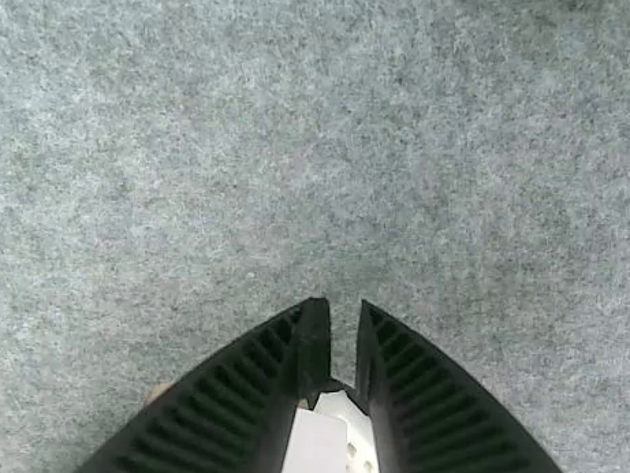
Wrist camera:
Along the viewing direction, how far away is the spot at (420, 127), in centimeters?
19.8
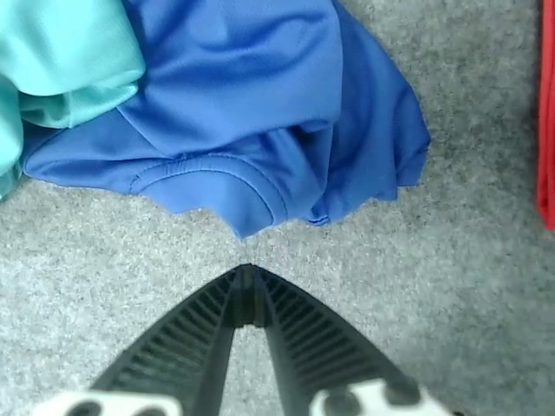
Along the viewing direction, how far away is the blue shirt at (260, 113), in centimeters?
15.7
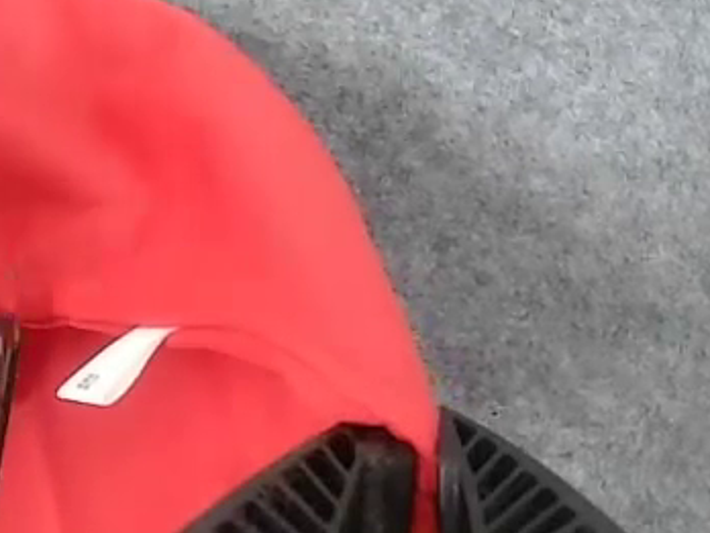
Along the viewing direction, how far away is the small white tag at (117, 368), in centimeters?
24.1
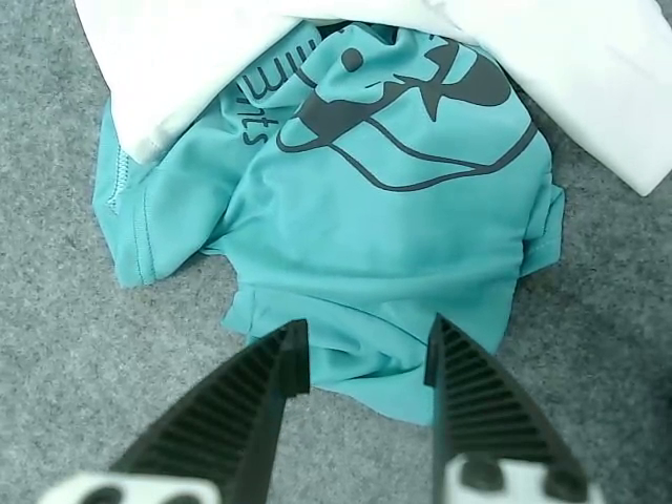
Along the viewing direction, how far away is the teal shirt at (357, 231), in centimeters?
21.8
